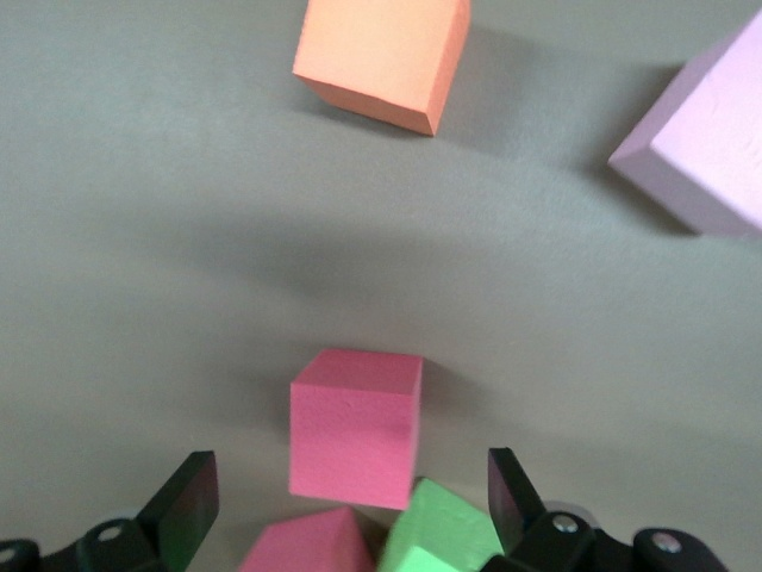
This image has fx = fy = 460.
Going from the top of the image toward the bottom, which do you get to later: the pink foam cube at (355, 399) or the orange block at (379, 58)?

the pink foam cube

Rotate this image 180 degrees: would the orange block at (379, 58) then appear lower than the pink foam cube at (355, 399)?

yes

